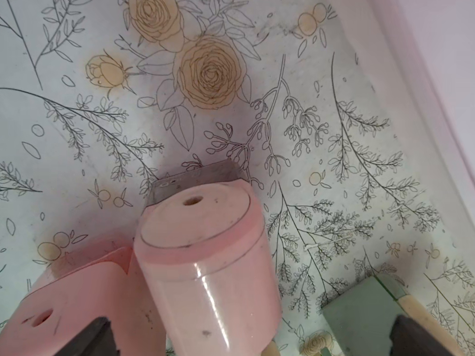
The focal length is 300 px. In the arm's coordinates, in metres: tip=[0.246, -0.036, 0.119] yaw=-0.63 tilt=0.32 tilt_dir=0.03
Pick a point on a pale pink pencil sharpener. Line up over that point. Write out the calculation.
Pale pink pencil sharpener: pixel (200, 247)
Where the gripper would land: (242, 281)
Error right in the picture ≈ -0.015 m
Error up in the picture ≈ 0.015 m
Picture right, in the arm's axes = (cos(yaw), sin(yaw)) = (cos(-0.63), sin(-0.63)) = (0.808, -0.589)
Picture up, in the arm's axes = (-sin(yaw), cos(yaw)) = (0.589, 0.808)
Move = error right × picture right + error up × picture up = -0.015 × (0.808, -0.589) + 0.015 × (0.589, 0.808) = (-0.003, 0.021) m
New position = tip + move = (0.246, -0.036) + (-0.003, 0.021) = (0.243, -0.015) m
Length of the move = √((-0.003)² + 0.021²) = 0.021 m
Already lined up (within 0.02 m)? 0.021 ≥ 0.02, so no
